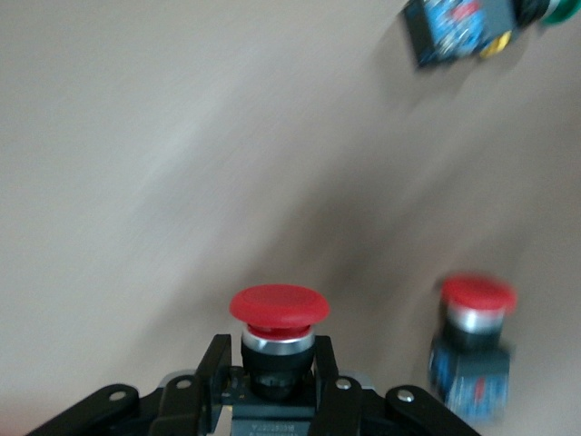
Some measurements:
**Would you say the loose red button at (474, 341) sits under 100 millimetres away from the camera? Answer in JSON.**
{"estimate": false}

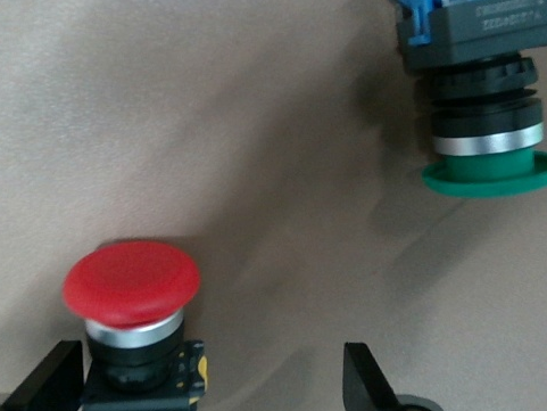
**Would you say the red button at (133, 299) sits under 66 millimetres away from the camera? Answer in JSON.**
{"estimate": false}

